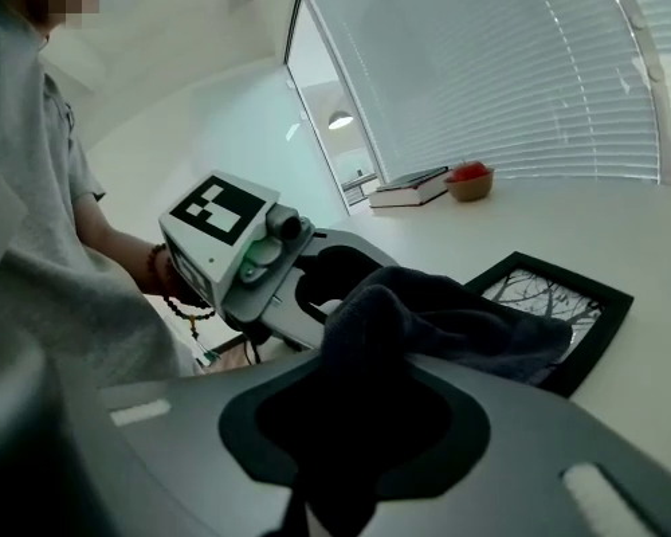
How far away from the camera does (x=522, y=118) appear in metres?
0.297

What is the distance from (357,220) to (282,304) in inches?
20.54

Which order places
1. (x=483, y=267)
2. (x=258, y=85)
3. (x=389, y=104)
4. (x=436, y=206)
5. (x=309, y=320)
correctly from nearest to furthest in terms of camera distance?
(x=309, y=320) < (x=483, y=267) < (x=436, y=206) < (x=389, y=104) < (x=258, y=85)

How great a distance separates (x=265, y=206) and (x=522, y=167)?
2.088ft

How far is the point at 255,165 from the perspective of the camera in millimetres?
1638

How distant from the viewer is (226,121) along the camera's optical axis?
57.57 inches

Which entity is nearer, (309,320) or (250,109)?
(309,320)

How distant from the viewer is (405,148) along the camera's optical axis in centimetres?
76.5

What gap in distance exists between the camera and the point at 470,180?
32.1cm

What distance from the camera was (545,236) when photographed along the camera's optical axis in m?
0.164

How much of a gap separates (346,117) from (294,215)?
7.619 feet

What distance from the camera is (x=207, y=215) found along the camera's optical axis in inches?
5.09

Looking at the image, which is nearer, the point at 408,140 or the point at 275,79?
the point at 408,140

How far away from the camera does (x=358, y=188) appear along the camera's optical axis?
7.033ft

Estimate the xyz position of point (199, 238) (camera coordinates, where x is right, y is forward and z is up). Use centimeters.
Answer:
(-8.8, 12.0, 1.8)

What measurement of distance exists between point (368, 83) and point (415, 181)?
68.7cm

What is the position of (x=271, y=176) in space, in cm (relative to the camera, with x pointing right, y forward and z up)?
(-58.9, 169.9, 81.3)

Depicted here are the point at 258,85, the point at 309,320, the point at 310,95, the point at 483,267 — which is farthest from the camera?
the point at 310,95

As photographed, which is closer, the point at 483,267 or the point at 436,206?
the point at 483,267

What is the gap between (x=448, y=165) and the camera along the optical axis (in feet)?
2.000

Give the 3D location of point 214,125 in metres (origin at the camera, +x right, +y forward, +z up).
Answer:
(-1.123, 1.444, 1.231)

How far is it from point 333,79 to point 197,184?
2.300 metres

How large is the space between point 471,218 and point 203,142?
2094 millimetres
